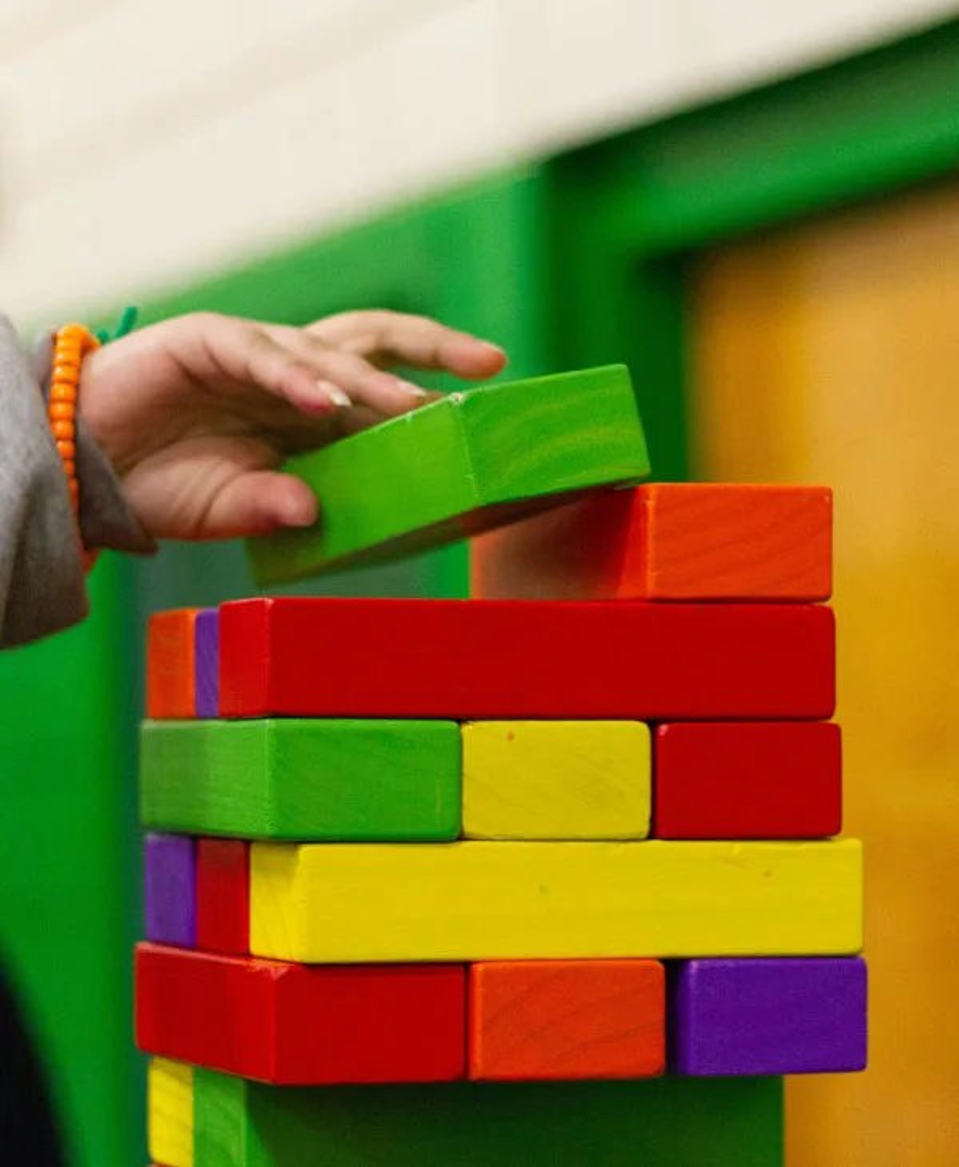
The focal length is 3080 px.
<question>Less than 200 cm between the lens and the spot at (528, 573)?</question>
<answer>Yes</answer>
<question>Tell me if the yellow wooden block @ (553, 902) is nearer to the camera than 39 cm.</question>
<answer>No</answer>
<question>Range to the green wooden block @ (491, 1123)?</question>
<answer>73.6 cm</answer>
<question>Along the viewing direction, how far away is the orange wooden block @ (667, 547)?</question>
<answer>72.9 cm</answer>
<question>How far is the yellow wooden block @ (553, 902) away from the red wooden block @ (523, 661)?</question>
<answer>5.7 cm</answer>
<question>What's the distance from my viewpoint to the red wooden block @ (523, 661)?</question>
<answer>72.6 cm</answer>
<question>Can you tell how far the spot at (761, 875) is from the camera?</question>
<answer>73.4 cm</answer>
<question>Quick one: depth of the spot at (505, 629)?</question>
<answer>72.5 cm</answer>
